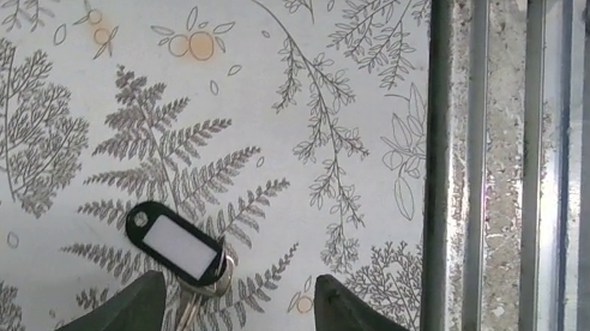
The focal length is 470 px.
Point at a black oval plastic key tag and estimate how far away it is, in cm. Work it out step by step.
Position in the image: (168, 238)
Edges: (128, 213), (221, 274)
Size in the image = √((221 − 128)² + (274 − 213)²) = 111 px
Real size ≈ 4.8 cm
Depth = focal length × real size ÷ size in the image = 470 × 4.8 ÷ 111 = 20.3 cm
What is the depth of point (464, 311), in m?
0.223
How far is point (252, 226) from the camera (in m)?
0.210
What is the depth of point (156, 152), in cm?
20.5
